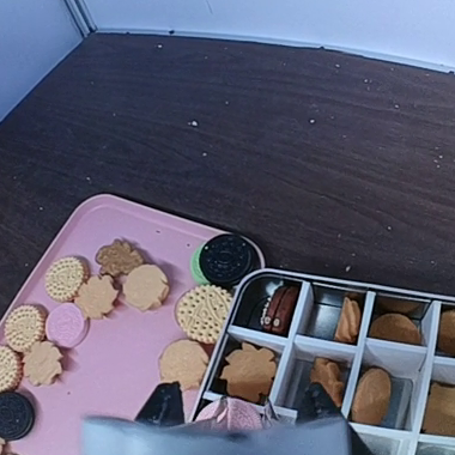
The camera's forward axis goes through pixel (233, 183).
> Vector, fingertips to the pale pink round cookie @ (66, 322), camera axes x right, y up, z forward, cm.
(-15.4, -7.4, 24.3)
